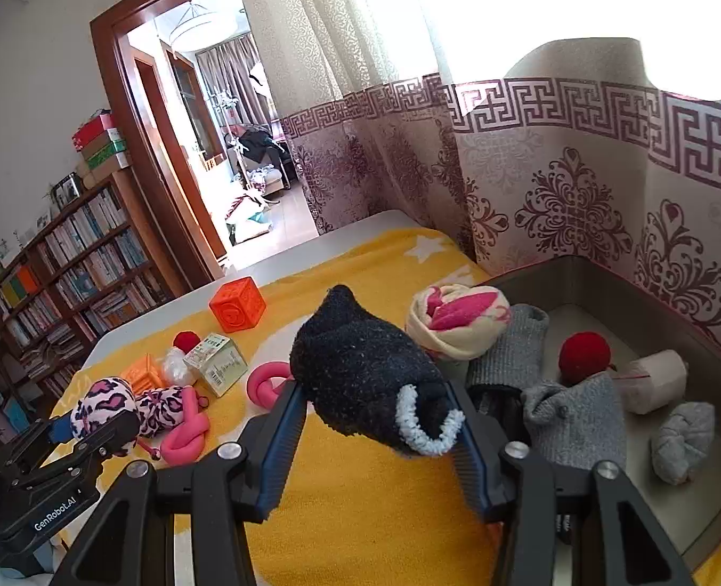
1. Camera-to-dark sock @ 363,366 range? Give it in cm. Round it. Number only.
10
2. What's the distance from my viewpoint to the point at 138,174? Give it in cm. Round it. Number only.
137
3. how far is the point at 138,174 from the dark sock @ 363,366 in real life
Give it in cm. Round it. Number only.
186
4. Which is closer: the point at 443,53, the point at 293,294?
point at 443,53
